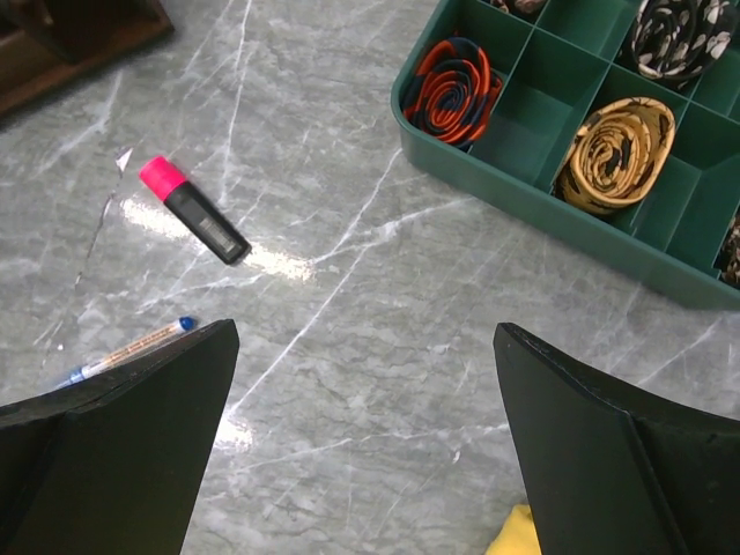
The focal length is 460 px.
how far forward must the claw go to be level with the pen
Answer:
Something like 10 cm.
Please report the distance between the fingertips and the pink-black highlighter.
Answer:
I estimate 26 cm.
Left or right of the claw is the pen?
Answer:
Left, judging by the image.
